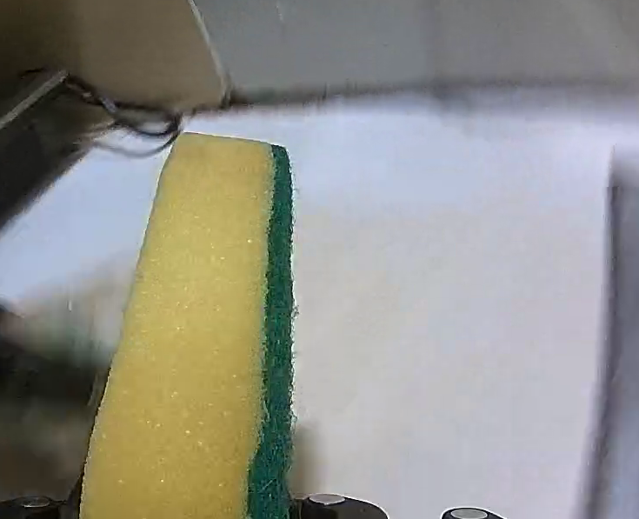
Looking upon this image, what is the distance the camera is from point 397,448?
0.818ft

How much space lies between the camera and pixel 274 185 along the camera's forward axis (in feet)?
0.395

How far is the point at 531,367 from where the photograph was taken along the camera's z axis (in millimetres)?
270

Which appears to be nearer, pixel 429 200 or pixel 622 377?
pixel 622 377

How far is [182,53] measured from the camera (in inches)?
20.31

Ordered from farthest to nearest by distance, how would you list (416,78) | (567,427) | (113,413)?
(416,78) → (567,427) → (113,413)

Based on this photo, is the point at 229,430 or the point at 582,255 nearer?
the point at 229,430

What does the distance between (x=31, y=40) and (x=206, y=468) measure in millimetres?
592

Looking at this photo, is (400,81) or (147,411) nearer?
(147,411)

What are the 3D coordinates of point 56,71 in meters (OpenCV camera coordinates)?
(-0.197, -0.150, 0.458)

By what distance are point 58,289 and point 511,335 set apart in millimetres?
265

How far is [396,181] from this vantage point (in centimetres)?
40.2

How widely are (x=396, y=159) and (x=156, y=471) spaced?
14.34 inches

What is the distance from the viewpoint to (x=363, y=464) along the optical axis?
0.807ft

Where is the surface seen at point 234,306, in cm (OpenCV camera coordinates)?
(-1.3, 0.7, 9.8)

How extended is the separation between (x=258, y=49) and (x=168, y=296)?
0.433 meters

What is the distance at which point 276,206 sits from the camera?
4.61 inches

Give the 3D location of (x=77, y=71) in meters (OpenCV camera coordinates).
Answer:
(-0.220, -0.181, 0.563)

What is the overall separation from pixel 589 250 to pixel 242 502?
292 mm

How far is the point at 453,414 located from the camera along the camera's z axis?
0.849ft

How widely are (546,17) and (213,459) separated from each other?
40.1cm

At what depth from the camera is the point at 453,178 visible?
1.298 feet

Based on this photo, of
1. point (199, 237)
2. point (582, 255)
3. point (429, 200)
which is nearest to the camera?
point (199, 237)
